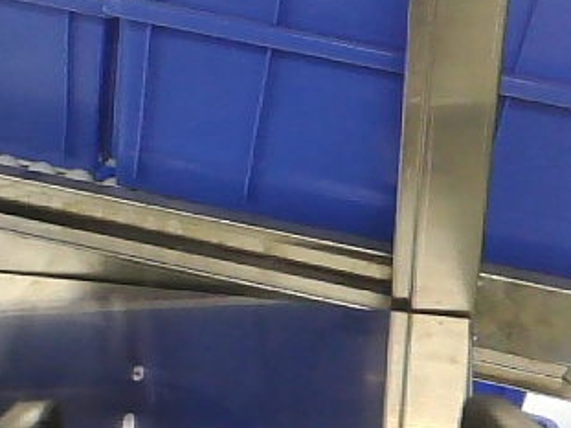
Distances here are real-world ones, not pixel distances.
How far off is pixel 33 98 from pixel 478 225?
430mm

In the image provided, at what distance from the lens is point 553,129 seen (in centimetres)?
74.0

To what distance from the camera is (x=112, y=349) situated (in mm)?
651

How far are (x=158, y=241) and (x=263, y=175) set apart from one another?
4.29 inches

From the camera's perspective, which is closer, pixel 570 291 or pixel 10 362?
pixel 10 362

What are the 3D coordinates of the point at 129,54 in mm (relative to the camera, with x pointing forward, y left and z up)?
(775, 133, 136)

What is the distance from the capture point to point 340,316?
0.707m

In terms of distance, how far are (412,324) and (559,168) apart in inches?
7.29

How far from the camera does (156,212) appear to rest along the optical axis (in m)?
0.774

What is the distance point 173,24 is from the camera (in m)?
0.742

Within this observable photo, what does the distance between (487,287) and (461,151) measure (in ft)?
0.506

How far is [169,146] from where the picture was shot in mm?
806

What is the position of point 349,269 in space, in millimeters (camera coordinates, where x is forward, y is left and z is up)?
(762, -54, -46)

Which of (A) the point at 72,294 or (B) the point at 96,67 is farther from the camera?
(B) the point at 96,67

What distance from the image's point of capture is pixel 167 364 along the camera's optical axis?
636 millimetres

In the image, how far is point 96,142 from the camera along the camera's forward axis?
860 mm

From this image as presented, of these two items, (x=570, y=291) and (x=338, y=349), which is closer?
(x=338, y=349)

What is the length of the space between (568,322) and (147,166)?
0.385 meters

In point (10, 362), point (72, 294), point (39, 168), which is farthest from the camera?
point (39, 168)

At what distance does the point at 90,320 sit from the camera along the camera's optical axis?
68.9 cm

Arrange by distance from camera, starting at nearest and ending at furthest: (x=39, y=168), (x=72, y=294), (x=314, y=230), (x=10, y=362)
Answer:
(x=10, y=362) < (x=72, y=294) < (x=314, y=230) < (x=39, y=168)

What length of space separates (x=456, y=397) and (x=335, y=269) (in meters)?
0.191

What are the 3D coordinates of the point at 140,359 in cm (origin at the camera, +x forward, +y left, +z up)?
(64.2, 10.3, -10.4)
